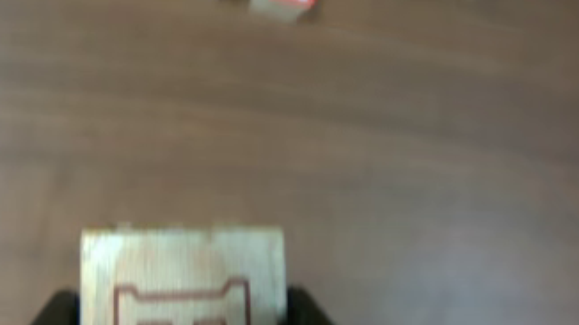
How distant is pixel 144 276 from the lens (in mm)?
81

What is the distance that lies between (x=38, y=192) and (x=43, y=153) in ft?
0.072

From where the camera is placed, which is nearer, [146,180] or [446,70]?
[146,180]

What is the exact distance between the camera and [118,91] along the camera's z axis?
0.324 metres

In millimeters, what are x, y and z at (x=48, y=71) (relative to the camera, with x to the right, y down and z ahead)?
(-137, -51, 309)

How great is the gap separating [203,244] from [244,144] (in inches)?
10.60

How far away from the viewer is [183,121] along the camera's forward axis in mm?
337

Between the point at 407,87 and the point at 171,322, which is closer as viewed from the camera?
the point at 171,322

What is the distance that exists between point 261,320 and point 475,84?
0.361 meters

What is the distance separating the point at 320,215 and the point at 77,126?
15.7 centimetres

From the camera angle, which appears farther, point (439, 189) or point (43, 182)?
point (439, 189)

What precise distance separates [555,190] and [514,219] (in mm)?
39

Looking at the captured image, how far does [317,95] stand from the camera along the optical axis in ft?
1.215

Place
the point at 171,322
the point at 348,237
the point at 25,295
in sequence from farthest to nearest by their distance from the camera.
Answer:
the point at 348,237 > the point at 25,295 > the point at 171,322

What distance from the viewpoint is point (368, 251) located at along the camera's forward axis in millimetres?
377

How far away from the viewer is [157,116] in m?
0.332

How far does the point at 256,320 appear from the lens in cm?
8.4

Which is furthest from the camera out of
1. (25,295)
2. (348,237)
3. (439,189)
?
(439,189)

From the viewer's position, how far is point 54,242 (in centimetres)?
30.6

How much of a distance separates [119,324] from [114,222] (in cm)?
25.1

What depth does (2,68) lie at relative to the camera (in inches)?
11.79

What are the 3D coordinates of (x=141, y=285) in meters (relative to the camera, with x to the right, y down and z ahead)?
(-0.021, 0.017, 0.081)

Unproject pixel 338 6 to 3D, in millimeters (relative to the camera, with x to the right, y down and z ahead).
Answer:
(30, -102, 379)
